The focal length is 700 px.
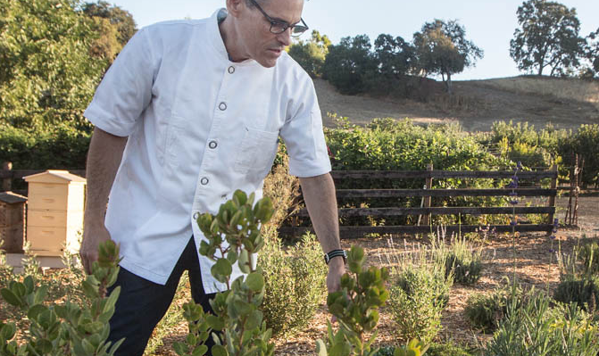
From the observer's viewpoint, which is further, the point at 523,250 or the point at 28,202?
the point at 523,250

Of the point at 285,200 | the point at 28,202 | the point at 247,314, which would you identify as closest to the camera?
the point at 247,314

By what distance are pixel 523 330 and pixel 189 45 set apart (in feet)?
5.56

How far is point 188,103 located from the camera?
2.79 meters

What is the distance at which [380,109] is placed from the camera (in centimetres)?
4894

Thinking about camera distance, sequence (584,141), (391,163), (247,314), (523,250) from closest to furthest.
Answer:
(247,314) → (523,250) → (391,163) → (584,141)

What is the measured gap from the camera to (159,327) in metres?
5.03

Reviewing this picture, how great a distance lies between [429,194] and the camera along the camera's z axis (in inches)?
559

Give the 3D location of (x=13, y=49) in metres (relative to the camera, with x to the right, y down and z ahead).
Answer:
(-9.23, -4.06, 25.49)

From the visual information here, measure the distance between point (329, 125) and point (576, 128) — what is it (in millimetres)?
17884

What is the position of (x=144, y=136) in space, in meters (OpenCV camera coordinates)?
(-0.59, -0.15, 2.87)

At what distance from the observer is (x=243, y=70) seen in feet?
9.38

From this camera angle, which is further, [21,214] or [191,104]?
[21,214]

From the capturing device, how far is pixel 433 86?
52448 millimetres

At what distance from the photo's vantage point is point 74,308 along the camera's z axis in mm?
1359

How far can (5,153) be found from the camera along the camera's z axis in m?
13.8

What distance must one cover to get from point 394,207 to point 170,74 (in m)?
12.4

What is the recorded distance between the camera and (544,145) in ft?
83.6

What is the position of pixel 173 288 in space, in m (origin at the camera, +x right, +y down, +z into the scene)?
(-0.48, 0.44, 2.77)

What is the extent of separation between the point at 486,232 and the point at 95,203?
38.0 feet

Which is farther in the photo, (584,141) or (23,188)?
(584,141)

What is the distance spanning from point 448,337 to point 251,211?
4.46 meters

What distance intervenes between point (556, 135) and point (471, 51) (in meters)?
28.7
